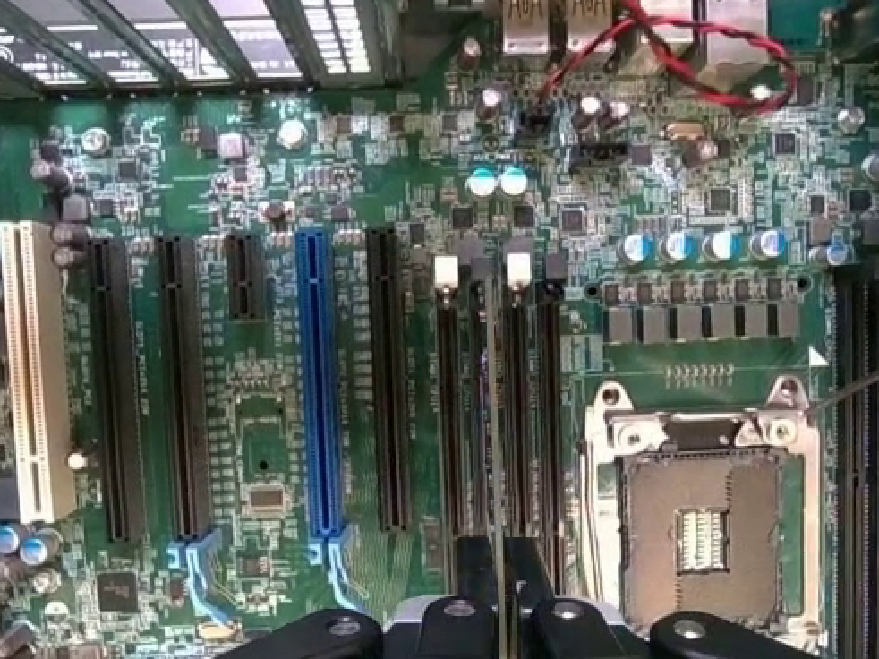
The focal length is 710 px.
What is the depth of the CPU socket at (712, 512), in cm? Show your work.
Real size ≈ 7.5 cm
Opposite edges: (588, 512), (820, 512)
Size in pixels = 820 - 588 = 232 px
Distance = focal length * real size / size in pixels = 710 * 7.5 / 232 = 23.0 cm
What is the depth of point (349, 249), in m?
0.214
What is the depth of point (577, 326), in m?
0.217
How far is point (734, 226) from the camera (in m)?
0.217
